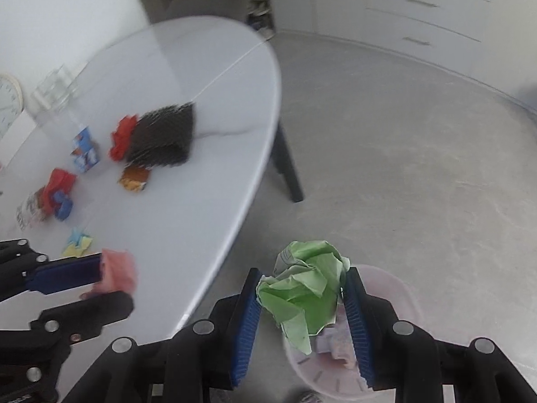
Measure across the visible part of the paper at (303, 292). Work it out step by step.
Actual size ≈ 3.9 cm
Edges: (279, 324), (336, 249)
Size in the image = √((336 - 279)² + (324 - 249)²) = 94 px
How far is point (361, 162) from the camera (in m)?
1.28
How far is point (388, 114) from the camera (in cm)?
142.0
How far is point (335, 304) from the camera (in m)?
0.11
